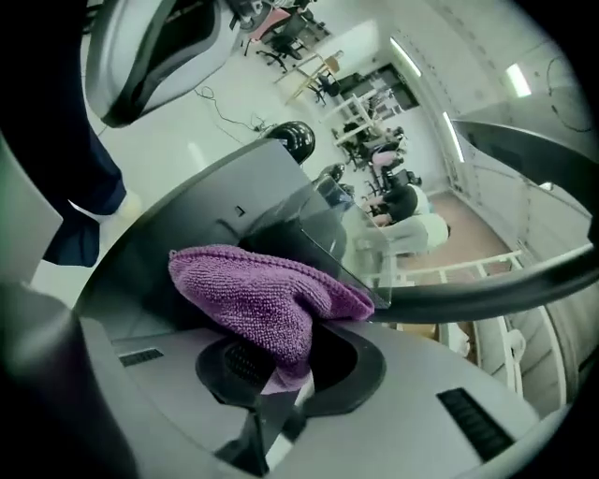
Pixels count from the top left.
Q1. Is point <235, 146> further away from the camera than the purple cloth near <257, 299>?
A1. yes

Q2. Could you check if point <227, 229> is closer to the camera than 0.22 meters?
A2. yes

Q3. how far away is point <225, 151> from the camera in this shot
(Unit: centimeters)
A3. about 80 centimeters

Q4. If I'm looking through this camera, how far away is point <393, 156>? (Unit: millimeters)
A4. about 2068 millimeters

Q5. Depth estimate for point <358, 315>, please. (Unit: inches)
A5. about 3 inches

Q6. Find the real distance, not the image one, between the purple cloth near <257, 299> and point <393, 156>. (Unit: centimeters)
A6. about 310 centimeters

